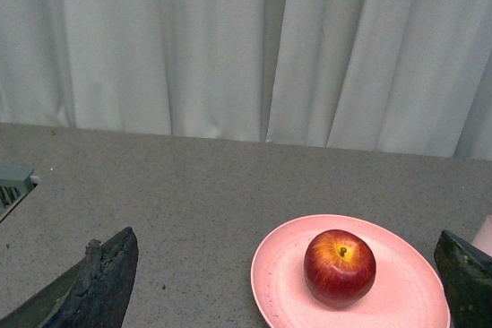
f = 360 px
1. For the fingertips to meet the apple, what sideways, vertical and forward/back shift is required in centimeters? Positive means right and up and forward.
(8.5, -20.6, 20.3)
